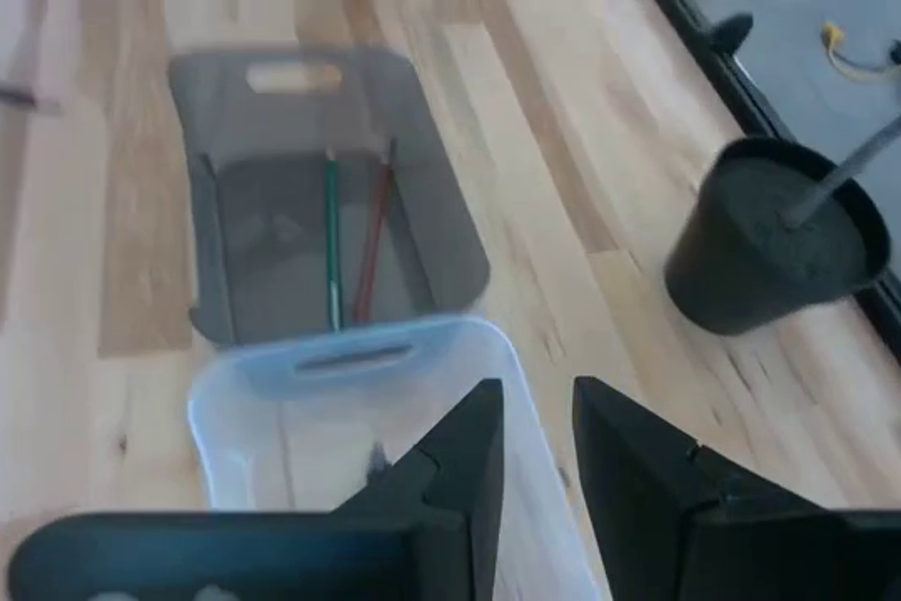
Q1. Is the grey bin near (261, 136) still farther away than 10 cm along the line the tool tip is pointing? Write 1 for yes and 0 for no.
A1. 1

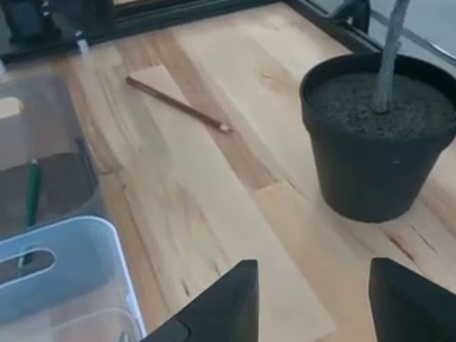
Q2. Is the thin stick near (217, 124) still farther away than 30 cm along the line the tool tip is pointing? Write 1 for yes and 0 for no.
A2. 1

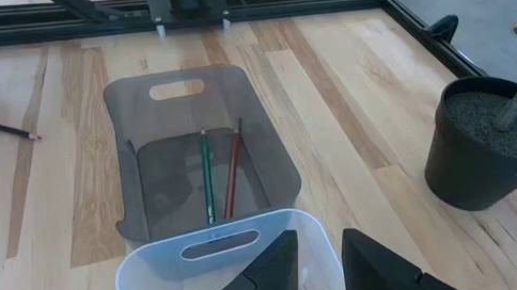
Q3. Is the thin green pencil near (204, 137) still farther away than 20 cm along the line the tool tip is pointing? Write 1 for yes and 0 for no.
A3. 1

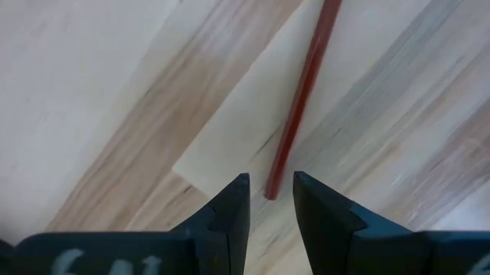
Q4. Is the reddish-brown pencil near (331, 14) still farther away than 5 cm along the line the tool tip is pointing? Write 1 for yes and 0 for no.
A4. 0

